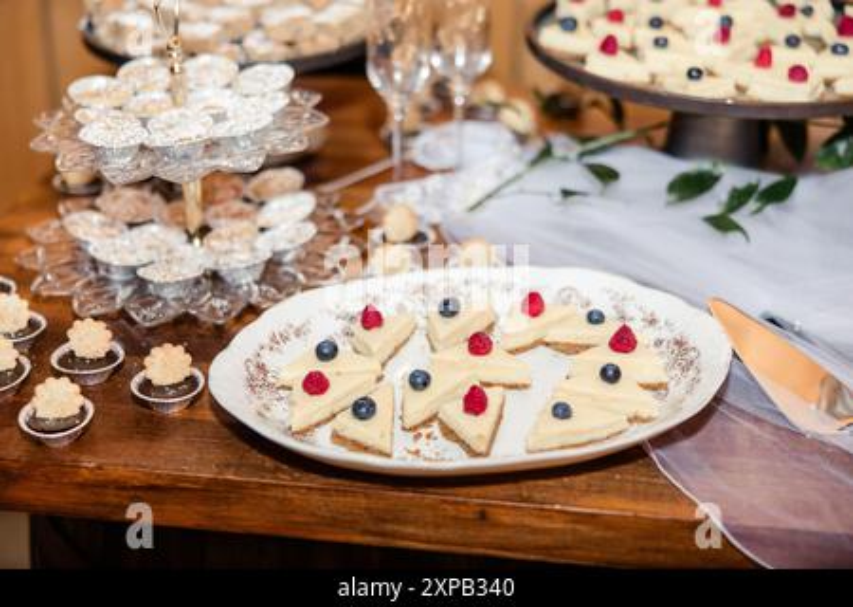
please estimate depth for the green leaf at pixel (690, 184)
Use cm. About 143.7 centimeters
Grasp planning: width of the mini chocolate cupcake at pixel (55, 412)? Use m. About 0.047 meters
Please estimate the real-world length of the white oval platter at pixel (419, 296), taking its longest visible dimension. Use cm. About 36.9 centimeters
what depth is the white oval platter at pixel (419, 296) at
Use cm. About 130.8 centimeters
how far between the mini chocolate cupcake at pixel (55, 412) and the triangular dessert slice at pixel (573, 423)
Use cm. About 34.9 centimeters
